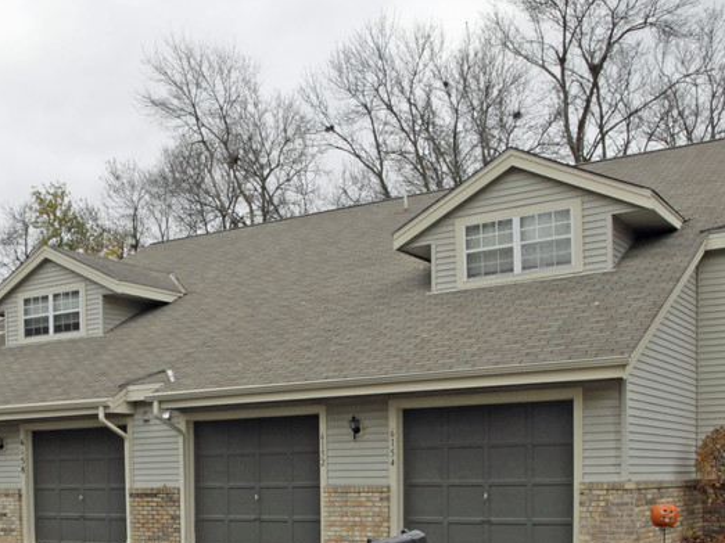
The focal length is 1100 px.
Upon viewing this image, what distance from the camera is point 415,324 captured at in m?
17.4

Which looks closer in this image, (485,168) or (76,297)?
(485,168)

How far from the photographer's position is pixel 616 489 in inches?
570

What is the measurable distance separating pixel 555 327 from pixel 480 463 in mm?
2179

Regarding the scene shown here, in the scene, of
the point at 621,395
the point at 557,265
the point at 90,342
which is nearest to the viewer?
the point at 621,395

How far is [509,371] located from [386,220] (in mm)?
9481

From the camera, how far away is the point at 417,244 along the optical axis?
1924 cm

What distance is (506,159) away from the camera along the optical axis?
17963 millimetres

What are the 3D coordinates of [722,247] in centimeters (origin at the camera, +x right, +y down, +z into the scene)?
(554, -35, 1769)

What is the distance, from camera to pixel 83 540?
1980 cm

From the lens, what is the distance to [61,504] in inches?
796

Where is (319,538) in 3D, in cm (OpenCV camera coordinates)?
(-68, 419, 1699)

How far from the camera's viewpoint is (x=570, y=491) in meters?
14.9

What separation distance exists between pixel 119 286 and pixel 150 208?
807 inches

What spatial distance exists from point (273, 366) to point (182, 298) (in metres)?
6.36

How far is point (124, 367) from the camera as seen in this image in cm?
2010

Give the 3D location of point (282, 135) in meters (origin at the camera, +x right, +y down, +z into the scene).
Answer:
(-2.90, -4.82, 39.13)

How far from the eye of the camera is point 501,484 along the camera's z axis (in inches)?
609

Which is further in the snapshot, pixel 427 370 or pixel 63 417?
pixel 63 417

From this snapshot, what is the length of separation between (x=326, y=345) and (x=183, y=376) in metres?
2.67

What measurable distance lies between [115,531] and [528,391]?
8.50m

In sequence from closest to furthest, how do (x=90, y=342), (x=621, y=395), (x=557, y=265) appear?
(x=621, y=395)
(x=557, y=265)
(x=90, y=342)

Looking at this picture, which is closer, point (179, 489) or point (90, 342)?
point (179, 489)
